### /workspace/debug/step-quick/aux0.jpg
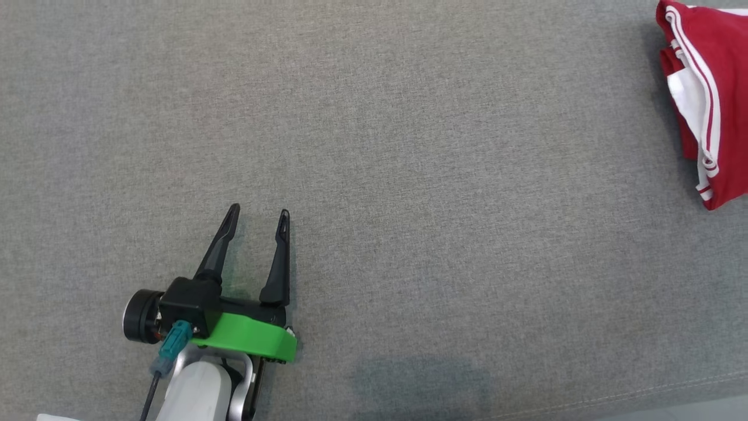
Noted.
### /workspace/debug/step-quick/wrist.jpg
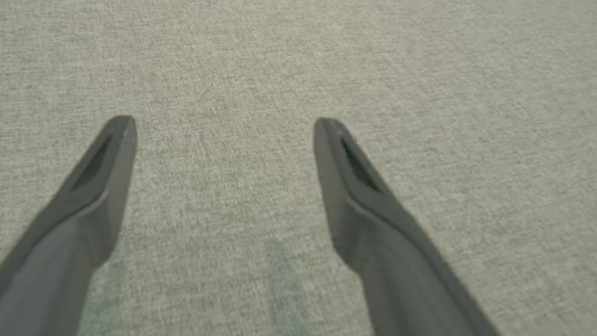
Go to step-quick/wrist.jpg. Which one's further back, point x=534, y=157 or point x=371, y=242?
Point x=534, y=157
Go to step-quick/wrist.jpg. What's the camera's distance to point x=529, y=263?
6.3 in
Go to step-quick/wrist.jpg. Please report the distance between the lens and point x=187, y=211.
5.3 in
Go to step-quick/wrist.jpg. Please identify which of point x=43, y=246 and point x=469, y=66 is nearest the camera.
Point x=43, y=246
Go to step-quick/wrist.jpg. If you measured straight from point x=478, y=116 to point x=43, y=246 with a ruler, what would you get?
7.2 in
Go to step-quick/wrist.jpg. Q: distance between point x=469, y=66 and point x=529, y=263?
4.2 in
